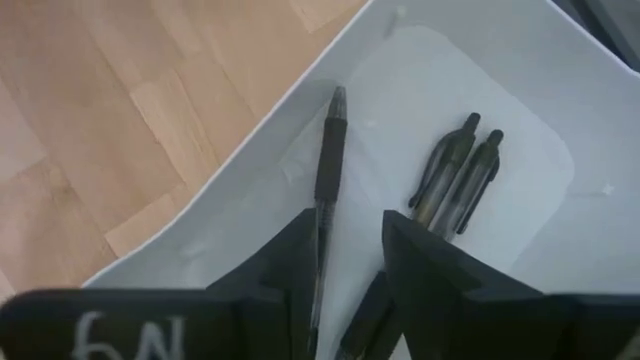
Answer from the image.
sideways and vertical correction to aim the gripper at the binned pens @ (455,171)? Use a full sentence.
Answer:
The gripper is lined up with the binned pens @ (455,171) once it moves 5.4 centimeters to the right and 0.4 centimeters up.
Distance from the jaw tips to the binned pens @ (455,171) along the approach axis? Use a full sentence.
Answer:
For the fingertips to be even with the binned pens @ (455,171), the arm must advance 5.2 centimeters.
